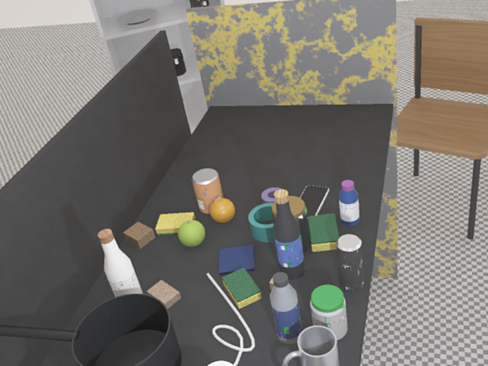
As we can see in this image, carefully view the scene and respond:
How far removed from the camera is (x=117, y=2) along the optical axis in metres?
2.455

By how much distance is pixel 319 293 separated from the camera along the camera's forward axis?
1125 mm

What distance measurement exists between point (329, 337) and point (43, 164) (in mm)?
813

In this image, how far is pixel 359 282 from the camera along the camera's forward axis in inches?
48.41

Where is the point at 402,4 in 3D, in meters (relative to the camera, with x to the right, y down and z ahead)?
(1.441, -1.614, 5.054)

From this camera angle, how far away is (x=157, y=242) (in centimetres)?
150.6

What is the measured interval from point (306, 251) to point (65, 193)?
2.139 feet

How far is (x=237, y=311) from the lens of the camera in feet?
4.101

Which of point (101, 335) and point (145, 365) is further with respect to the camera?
point (101, 335)

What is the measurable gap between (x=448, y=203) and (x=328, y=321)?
1833 mm

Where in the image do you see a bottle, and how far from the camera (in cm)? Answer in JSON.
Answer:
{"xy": [285, 309], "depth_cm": 110.2}

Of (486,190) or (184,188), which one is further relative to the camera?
(486,190)

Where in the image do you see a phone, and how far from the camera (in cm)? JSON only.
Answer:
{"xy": [314, 198], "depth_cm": 153.7}

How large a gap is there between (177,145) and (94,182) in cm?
57.2

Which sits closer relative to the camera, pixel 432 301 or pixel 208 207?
pixel 208 207

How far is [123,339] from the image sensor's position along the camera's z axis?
1.238m

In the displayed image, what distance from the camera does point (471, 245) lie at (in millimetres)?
2476

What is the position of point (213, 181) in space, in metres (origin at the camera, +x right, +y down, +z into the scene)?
(-0.084, -0.003, 1.512)

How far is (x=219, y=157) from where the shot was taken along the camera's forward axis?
180.9cm
